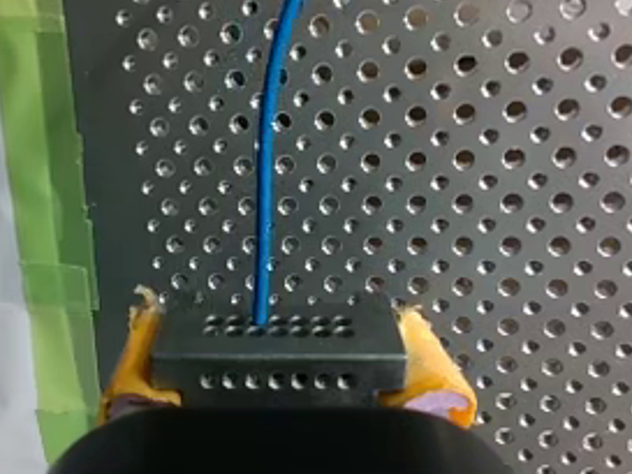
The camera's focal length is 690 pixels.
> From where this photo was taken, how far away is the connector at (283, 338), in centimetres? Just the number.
11.4
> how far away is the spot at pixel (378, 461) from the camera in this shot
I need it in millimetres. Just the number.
78
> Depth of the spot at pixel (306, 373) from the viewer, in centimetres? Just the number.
11.0
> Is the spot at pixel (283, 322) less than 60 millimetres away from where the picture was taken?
no
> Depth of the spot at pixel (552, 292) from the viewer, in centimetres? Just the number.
32.5
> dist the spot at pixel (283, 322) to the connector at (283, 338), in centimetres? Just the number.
0.6
